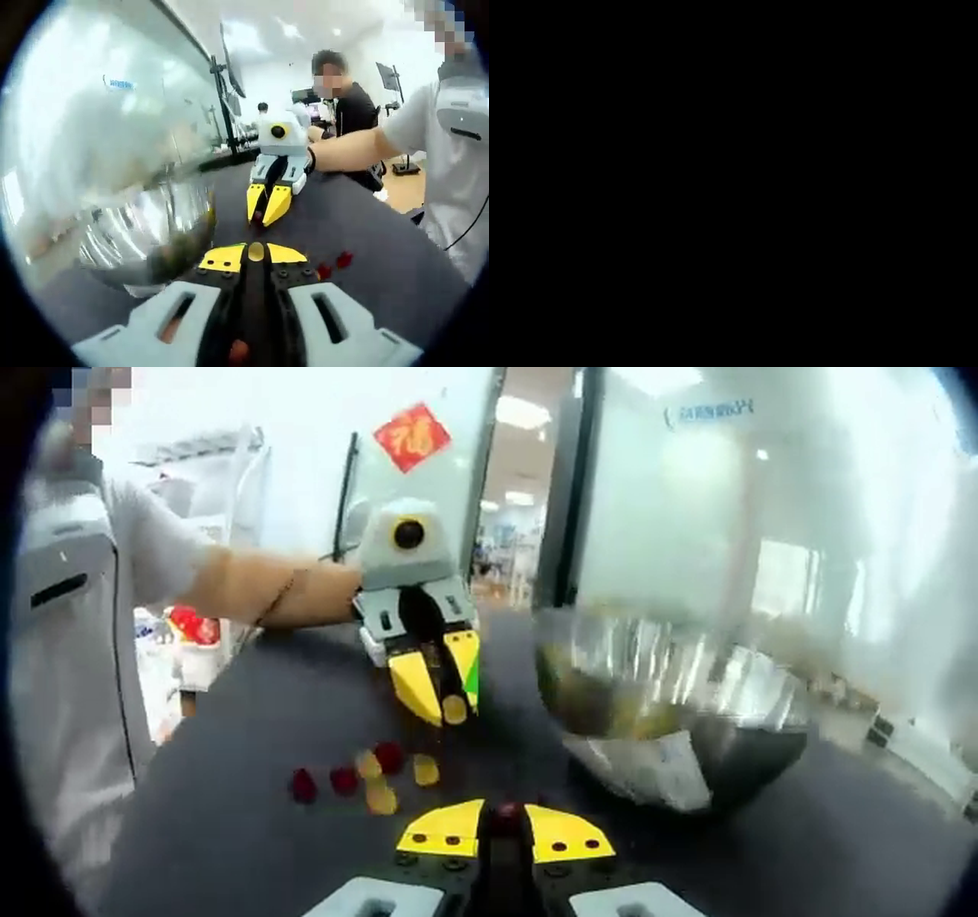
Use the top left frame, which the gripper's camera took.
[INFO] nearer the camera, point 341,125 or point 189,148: Point 341,125.
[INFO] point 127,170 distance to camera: 578 millimeters.
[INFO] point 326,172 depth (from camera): 404 millimeters.
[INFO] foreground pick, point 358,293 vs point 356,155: Point 358,293.
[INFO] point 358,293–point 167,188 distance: 311 millimeters.
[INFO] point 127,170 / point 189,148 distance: 769 millimeters.
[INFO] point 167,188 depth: 263 millimeters.
